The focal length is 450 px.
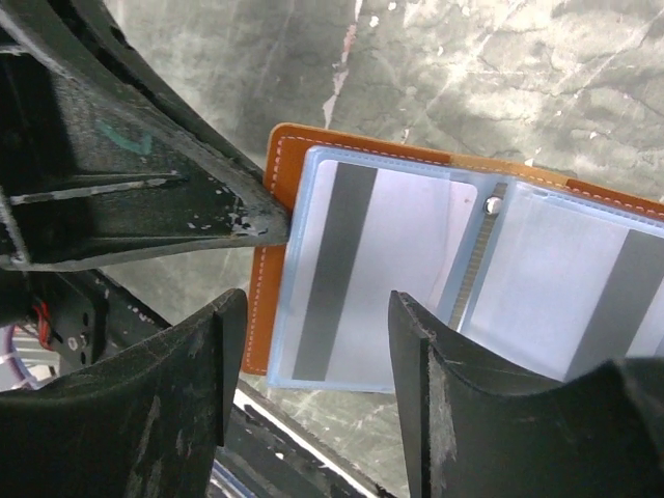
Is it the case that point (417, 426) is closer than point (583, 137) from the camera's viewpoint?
Yes

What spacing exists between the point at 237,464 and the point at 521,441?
262mm

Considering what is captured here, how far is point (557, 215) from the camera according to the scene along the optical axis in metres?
0.142

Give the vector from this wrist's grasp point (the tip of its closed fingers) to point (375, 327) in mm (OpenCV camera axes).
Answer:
(21, 11, 18)

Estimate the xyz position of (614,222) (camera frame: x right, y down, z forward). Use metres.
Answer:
(0.085, -0.008, 0.135)

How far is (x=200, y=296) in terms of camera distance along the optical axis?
26.4cm

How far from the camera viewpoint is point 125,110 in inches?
4.93

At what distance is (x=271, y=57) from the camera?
0.205m

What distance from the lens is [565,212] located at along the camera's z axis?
141 millimetres

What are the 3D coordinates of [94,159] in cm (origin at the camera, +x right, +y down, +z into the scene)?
(-7.3, -2.8, 13.7)

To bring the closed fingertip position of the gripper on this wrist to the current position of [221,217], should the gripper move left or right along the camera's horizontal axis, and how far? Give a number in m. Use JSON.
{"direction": "left", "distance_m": 0.031}

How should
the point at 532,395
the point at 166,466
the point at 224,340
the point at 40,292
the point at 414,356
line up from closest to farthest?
the point at 532,395 < the point at 166,466 < the point at 414,356 < the point at 224,340 < the point at 40,292

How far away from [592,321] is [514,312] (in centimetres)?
2.4

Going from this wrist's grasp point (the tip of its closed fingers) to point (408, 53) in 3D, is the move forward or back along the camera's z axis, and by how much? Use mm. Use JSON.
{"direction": "forward", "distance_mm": 21}

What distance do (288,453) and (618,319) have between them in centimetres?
18.2

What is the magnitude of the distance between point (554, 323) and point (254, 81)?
165mm

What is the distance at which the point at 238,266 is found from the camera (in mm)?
242

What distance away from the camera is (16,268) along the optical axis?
0.460 ft

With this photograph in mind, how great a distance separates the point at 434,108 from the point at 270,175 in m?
0.068

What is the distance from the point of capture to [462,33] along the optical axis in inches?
6.25

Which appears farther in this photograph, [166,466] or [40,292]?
[40,292]

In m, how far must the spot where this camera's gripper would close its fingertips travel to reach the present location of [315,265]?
0.014

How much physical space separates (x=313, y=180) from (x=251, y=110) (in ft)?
0.300

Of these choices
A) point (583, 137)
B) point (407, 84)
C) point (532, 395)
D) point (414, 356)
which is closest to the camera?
point (532, 395)

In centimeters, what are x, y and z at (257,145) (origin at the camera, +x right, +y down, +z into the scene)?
(-3.6, -5.0, 21.9)

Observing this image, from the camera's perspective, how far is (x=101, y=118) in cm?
13.1
